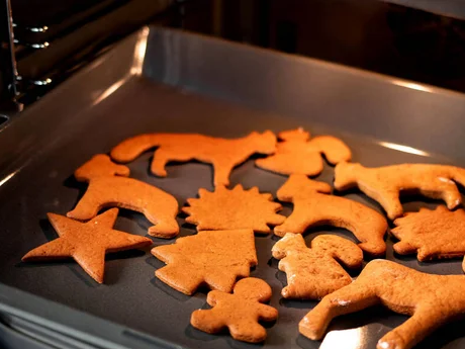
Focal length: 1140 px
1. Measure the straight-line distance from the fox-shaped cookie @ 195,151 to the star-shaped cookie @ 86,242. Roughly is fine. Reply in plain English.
The distance is about 13 centimetres.
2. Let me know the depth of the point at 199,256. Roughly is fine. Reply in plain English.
The point at 199,256 sits about 74 centimetres away.
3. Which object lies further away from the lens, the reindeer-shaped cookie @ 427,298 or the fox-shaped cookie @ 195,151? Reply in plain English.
The more distant is the fox-shaped cookie.
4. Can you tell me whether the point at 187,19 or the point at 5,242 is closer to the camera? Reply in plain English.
The point at 5,242, I think.
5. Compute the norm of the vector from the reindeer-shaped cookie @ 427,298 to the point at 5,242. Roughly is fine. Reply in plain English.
Close to 28 centimetres.
